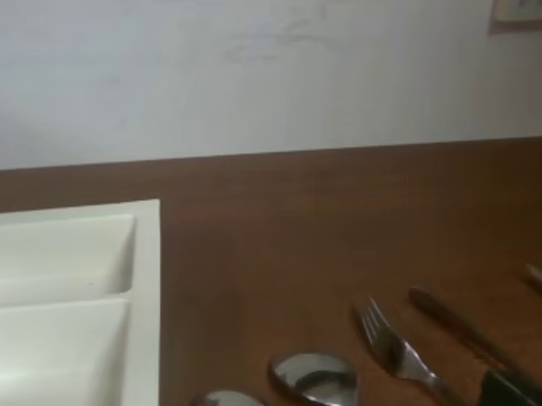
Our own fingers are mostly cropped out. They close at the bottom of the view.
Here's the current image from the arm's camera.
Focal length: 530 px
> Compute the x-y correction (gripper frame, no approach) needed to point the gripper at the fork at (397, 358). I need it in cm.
11.0 cm right, then 15.3 cm down
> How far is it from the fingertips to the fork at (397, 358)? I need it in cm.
About 26.5 cm
